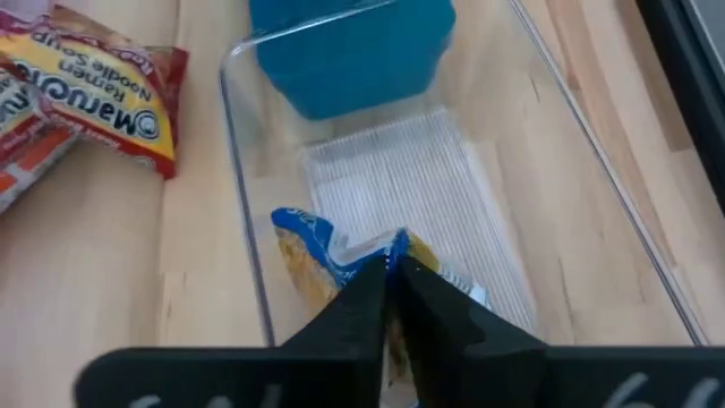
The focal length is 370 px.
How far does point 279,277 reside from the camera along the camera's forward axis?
0.822ft

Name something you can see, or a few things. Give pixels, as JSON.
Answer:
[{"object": "clear bin", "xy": [568, 180]}, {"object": "blue-and-yellow noodle packet", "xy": [339, 270]}]

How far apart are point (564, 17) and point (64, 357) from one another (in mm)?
444

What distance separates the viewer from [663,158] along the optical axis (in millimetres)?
244

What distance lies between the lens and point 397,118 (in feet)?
0.906

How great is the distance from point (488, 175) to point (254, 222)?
6.67 inches

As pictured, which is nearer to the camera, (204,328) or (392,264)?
(392,264)

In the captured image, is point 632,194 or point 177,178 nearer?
point 632,194

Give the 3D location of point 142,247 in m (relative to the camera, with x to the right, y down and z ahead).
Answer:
(-0.159, 0.031, 0.267)

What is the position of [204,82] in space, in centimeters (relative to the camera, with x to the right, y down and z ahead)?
(-13.0, -10.4, 30.7)

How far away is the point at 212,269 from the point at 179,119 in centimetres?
13.0

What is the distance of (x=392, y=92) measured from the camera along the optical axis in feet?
0.869

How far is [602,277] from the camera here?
227 mm

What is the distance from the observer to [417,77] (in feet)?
0.825

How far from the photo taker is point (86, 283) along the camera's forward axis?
0.863 ft

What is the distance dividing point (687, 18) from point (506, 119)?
0.478 ft

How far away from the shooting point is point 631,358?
35 millimetres
